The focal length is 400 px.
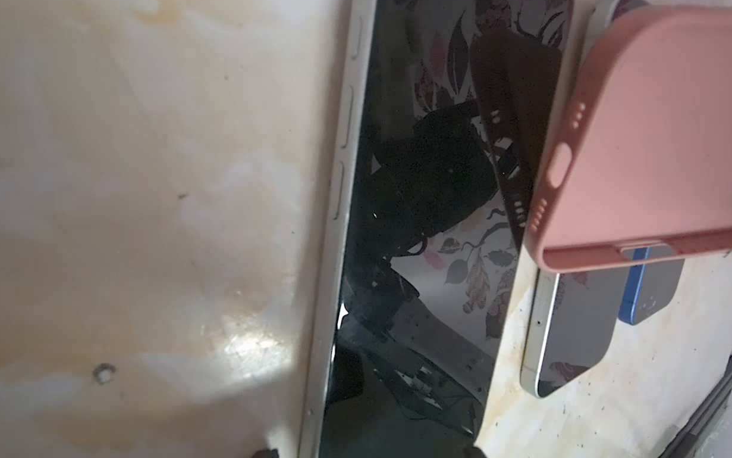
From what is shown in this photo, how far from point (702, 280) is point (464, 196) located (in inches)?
13.51

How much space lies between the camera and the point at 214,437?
0.09 metres

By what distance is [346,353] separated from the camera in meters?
0.09

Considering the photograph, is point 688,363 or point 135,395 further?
point 688,363

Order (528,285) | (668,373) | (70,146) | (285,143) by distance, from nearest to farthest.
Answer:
(70,146) → (285,143) → (528,285) → (668,373)

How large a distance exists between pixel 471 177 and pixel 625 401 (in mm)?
253

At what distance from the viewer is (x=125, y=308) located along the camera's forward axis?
6.9cm

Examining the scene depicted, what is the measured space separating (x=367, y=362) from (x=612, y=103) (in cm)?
9.0

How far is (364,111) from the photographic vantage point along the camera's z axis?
3.22 inches

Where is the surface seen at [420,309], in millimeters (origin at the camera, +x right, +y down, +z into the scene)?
(15, 21, 107)

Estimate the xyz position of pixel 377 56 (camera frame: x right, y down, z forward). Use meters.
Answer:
(0.002, -0.032, 0.081)

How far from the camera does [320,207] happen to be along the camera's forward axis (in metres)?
0.09

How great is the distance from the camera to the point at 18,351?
0.200ft

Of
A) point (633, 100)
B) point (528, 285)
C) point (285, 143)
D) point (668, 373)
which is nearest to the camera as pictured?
point (285, 143)

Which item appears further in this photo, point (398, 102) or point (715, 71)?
point (715, 71)

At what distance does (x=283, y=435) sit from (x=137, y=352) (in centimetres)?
4.2

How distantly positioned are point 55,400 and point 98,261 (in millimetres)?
23

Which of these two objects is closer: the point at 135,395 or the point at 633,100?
the point at 135,395

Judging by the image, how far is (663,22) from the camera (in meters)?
0.10

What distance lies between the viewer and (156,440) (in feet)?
0.25

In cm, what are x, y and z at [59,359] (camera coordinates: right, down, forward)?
(-5.1, 2.0, 6.4)

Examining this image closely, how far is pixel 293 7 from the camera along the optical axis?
3.02 inches
